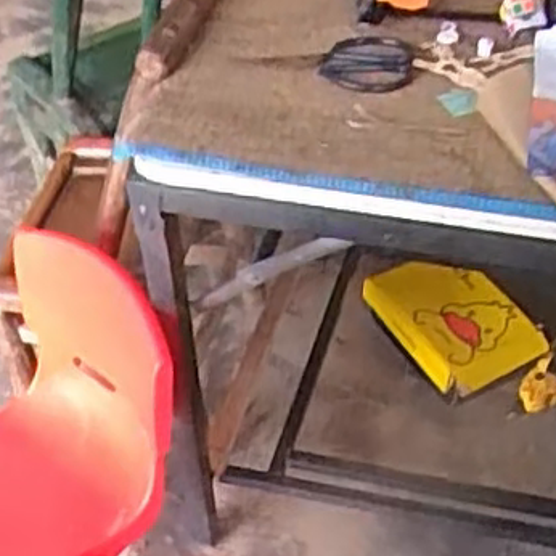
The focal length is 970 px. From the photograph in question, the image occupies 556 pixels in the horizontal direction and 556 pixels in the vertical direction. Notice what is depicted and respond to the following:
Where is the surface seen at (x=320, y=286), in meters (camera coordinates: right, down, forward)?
(0.078, 0.018, 1.768)

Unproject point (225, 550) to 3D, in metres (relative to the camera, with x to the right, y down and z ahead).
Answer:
(-0.078, 0.404, 1.401)

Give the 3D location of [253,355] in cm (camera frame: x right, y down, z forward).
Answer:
(-4.0, 12.9, 159.3)

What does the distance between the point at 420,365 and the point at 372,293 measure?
0.538 feet

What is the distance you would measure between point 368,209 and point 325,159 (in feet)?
0.204

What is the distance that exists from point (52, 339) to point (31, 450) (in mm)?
144

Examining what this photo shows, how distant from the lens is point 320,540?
4.509 feet

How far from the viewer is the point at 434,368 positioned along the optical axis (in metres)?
1.542

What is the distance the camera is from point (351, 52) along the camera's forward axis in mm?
1033

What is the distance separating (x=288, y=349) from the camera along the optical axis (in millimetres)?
1694

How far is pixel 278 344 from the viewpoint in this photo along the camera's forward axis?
1.702 metres

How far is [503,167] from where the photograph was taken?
857 millimetres

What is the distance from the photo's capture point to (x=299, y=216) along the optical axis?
2.962 feet

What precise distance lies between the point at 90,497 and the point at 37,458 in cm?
10.2

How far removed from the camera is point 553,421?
1512mm

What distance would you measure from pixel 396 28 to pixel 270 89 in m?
0.150

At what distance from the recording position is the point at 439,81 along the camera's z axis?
0.979 metres
